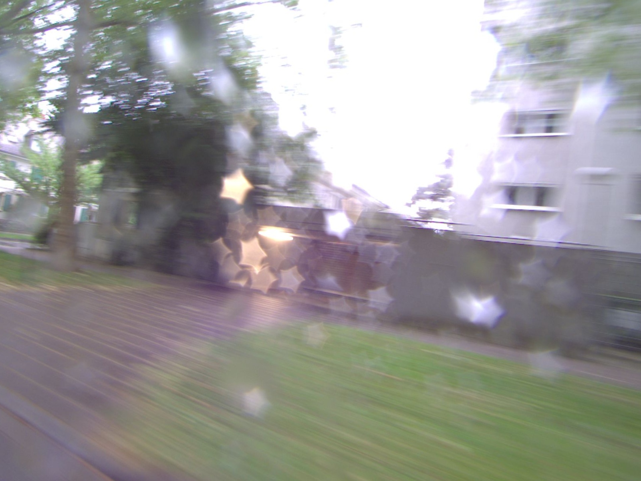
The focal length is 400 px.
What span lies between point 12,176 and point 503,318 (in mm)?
33524

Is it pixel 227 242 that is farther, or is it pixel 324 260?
pixel 324 260

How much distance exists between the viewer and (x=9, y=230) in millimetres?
32709

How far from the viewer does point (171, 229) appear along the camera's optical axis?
15311 mm

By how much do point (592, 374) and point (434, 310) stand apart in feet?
11.8

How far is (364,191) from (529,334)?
24.1 metres

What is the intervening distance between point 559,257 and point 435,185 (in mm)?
31758

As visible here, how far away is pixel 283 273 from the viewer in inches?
646

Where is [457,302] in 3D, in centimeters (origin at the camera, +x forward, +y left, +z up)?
(979, -333, -145)

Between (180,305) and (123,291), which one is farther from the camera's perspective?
(123,291)

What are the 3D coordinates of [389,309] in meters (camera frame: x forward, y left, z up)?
(10.54, -1.81, -1.77)

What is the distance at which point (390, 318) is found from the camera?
1047cm

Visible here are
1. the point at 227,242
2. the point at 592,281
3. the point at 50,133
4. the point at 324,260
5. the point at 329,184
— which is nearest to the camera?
the point at 592,281

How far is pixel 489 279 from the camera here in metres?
9.53

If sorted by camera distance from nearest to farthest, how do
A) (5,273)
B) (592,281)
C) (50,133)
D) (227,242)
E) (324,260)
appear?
(5,273), (592,281), (227,242), (50,133), (324,260)

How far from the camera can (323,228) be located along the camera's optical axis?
1170cm

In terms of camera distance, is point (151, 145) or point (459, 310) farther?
point (151, 145)

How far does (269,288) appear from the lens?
50.5ft

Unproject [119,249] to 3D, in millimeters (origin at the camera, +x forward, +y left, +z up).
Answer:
(16951, 8813, -393)

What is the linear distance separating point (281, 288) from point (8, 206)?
108 feet

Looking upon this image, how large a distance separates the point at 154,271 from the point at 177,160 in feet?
14.4

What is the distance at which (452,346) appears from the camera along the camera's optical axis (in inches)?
293

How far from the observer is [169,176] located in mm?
16068
